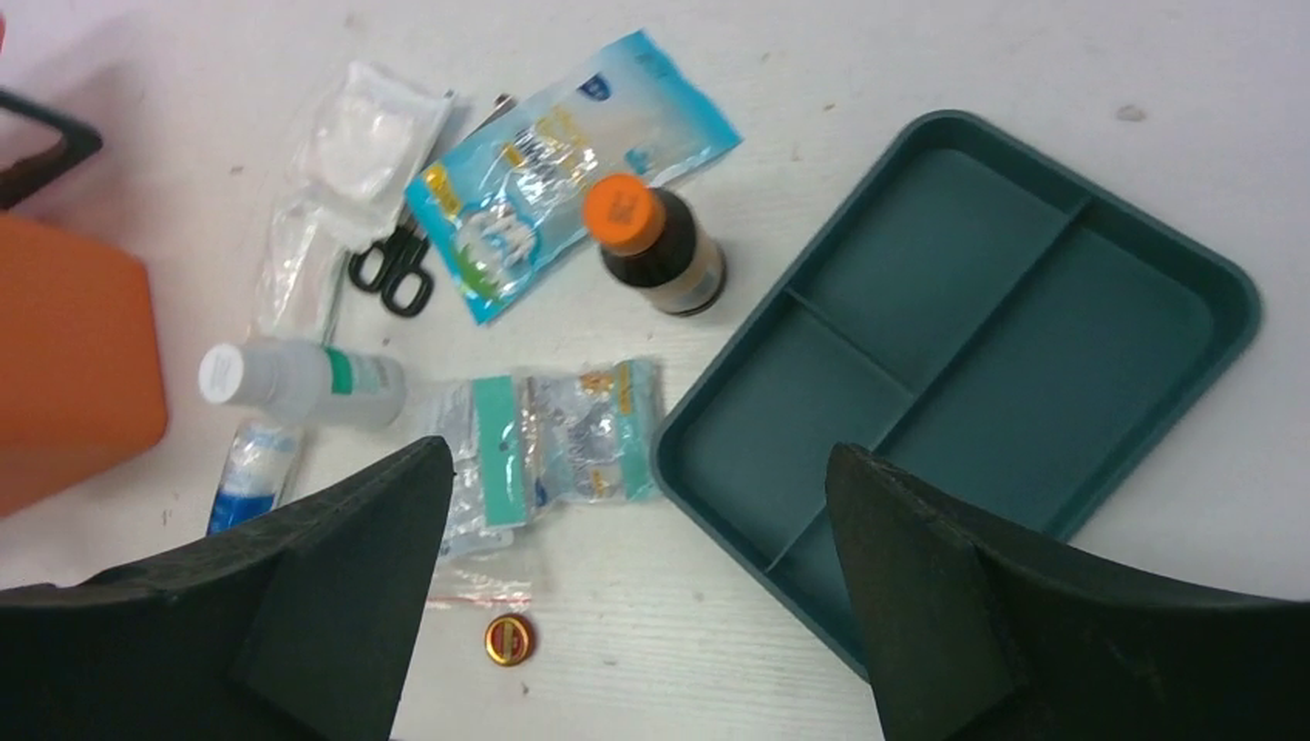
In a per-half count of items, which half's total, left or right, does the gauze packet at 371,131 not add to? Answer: Right
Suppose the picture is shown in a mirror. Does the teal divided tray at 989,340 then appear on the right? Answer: No
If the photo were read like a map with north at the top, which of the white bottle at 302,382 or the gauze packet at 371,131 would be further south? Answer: The white bottle
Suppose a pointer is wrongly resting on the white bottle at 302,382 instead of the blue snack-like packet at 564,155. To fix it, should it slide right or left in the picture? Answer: Right
